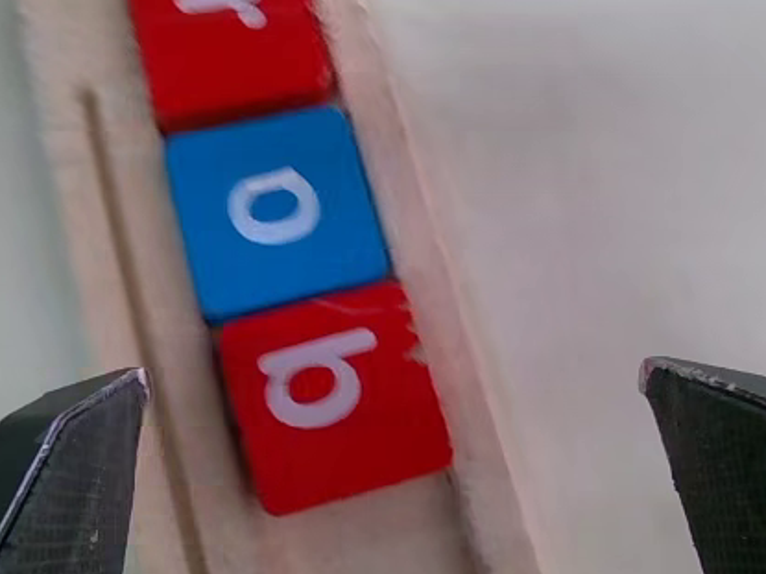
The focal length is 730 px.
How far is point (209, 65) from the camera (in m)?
0.124
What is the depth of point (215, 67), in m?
0.124
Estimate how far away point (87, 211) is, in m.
0.121
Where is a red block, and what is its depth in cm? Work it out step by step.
Location: (331, 392)
Edge pixels: (306, 300), (359, 491)
Size in the image = √((359 − 306)² + (491 − 300)²) = 198 px
Physical size ≈ 3.1 cm
Distance from the camera = focal length × physical size / size in the image = 730 × 3.1 / 198 = 11.4 cm
